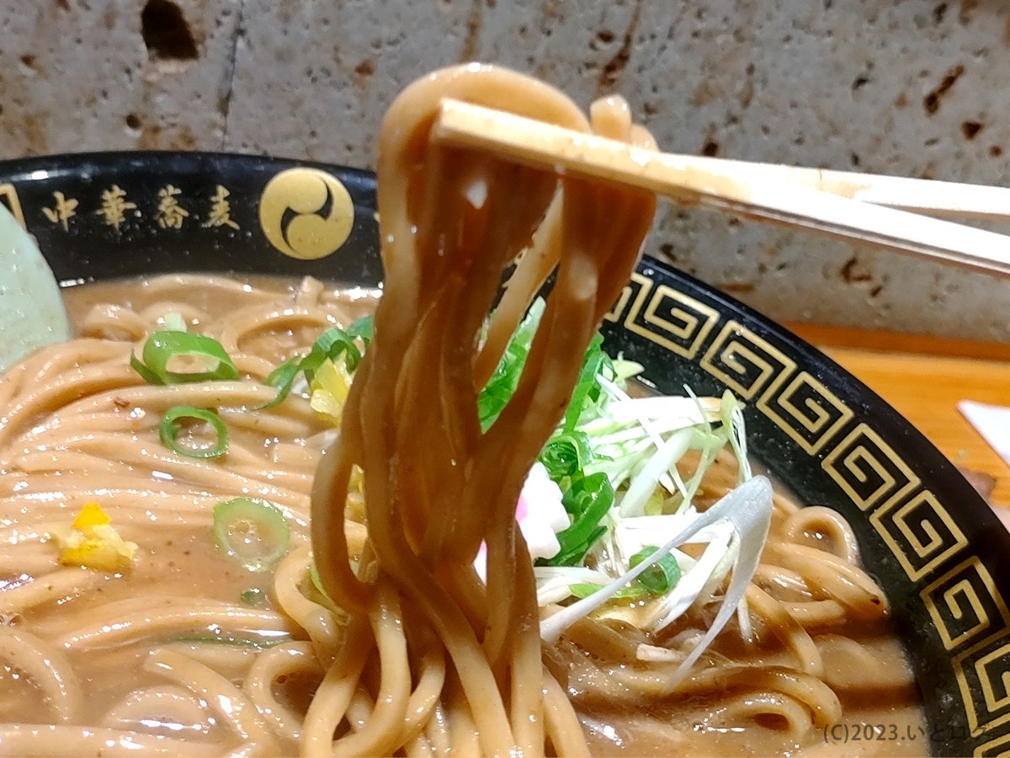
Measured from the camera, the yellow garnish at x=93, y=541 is 12 in away.
